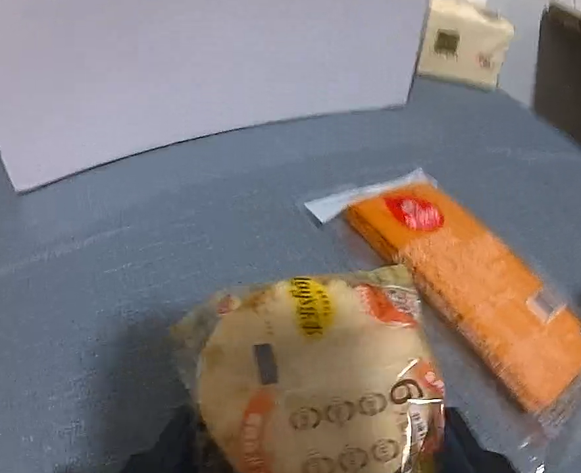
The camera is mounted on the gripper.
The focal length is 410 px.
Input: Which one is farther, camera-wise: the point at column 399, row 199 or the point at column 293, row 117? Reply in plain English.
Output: For the point at column 399, row 199 versus the point at column 293, row 117, the deeper object is the point at column 293, row 117.
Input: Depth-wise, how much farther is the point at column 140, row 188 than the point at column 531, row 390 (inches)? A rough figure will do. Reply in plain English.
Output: Measured from the camera, the point at column 140, row 188 sits behind the point at column 531, row 390 by 3 inches.
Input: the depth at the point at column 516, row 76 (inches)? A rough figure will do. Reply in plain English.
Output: From the look of it, the point at column 516, row 76 is 23 inches from the camera.
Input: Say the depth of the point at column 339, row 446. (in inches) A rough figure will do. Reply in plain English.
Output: In camera coordinates, the point at column 339, row 446 has a depth of 4 inches.
